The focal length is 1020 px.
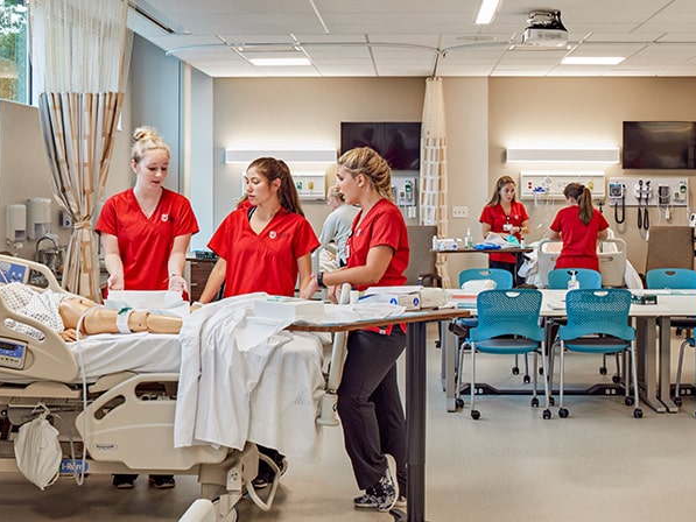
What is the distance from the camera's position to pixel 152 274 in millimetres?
4821

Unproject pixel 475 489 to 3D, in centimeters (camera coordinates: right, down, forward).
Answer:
(59, 106, 471)

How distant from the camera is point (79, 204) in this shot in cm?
639

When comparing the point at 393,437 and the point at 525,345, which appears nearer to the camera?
the point at 393,437

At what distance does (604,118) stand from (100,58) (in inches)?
285

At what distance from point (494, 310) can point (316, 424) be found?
2.76 meters

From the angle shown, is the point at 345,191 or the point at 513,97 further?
the point at 513,97

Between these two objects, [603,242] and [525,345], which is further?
[603,242]

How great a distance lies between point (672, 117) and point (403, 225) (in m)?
8.69

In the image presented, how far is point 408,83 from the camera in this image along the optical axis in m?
12.0

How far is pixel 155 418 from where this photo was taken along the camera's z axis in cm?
387

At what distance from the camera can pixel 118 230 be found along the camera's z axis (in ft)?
15.8

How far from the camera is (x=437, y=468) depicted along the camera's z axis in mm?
5082

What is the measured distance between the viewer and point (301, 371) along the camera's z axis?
376 centimetres

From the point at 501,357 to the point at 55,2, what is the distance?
4678 millimetres

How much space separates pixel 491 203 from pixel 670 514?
6054 millimetres

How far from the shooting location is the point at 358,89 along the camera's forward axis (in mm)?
12064

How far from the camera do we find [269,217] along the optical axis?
4529mm

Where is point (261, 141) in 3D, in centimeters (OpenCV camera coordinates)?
(-102, -142, 1208)

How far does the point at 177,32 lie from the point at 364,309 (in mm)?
5790

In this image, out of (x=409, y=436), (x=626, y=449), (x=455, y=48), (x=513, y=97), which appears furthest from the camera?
(x=513, y=97)

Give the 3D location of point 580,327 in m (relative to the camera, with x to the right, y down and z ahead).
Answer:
(1.45, 0.42, 6.39)

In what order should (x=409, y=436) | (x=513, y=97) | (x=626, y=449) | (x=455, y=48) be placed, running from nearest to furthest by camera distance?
(x=409, y=436) < (x=626, y=449) < (x=455, y=48) < (x=513, y=97)
